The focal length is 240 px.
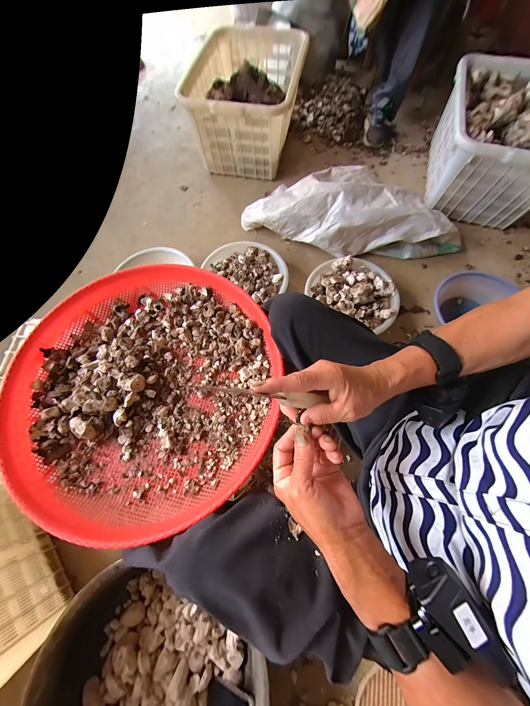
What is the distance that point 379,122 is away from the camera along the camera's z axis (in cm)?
112.3

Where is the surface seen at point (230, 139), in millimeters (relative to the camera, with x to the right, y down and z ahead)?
(-144, -882, 973)

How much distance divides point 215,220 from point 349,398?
99.1 cm

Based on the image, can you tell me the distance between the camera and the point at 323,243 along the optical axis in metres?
0.874

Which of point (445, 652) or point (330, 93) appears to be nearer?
point (445, 652)

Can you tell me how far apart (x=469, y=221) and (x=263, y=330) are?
1.086 m

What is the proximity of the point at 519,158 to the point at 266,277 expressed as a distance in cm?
86.3

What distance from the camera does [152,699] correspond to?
0.506 m

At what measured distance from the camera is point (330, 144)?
48.53 inches

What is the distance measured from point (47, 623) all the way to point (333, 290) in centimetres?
108.7

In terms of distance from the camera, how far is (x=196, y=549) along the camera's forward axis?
296mm

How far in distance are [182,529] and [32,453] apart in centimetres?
31.3

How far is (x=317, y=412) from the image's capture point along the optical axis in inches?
9.67

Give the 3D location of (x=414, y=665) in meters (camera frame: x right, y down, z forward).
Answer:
(0.112, 0.235, 0.177)

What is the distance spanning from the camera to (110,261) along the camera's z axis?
3.084 ft

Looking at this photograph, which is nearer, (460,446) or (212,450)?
(460,446)

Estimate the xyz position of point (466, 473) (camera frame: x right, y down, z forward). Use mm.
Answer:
(188, 113, 220)

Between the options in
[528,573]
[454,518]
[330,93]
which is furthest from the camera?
[330,93]

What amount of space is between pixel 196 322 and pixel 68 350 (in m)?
0.266

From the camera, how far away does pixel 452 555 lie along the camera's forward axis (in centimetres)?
22.5

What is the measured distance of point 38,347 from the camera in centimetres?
47.2

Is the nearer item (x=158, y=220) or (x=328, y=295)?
(x=328, y=295)

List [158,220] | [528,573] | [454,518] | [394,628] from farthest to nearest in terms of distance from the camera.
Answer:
[158,220], [454,518], [394,628], [528,573]
